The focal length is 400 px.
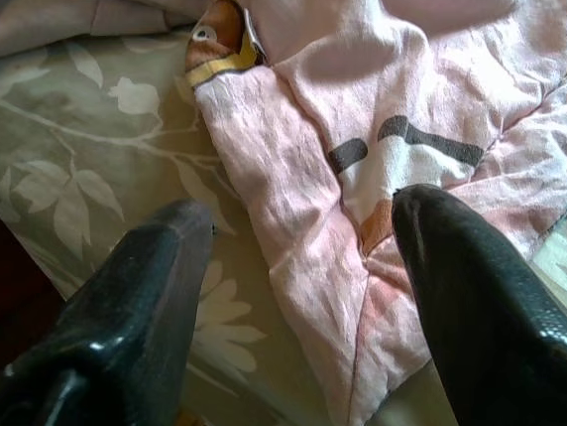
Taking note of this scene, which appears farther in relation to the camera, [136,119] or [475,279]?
[136,119]

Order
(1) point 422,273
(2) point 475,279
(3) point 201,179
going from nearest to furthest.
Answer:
(2) point 475,279, (1) point 422,273, (3) point 201,179

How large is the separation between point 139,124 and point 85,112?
40mm

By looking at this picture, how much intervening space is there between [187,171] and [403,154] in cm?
11.0

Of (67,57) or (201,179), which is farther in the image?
(67,57)

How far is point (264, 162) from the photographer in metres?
0.17

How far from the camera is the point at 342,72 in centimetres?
19.2

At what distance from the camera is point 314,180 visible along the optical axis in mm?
176

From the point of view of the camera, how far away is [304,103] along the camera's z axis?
0.19 meters

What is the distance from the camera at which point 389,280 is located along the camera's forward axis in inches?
6.22

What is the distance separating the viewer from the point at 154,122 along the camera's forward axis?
223 mm

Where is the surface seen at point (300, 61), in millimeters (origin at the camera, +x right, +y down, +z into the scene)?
(8, -75, 193)

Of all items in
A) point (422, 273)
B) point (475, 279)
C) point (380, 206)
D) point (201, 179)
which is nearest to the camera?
point (475, 279)

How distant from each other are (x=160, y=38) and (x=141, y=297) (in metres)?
0.24

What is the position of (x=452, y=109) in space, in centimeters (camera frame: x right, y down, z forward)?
(8.3, -5.1, 19.1)

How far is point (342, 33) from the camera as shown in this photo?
7.58 inches

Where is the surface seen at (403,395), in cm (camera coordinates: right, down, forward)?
(5.0, 7.6, 16.3)

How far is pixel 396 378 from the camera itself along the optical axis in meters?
0.15

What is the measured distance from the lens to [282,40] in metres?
0.20

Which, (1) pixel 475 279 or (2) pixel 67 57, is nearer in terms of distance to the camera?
(1) pixel 475 279

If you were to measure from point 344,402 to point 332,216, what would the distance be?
74 millimetres

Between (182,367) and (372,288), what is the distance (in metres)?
0.10

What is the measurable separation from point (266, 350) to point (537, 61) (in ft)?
0.69
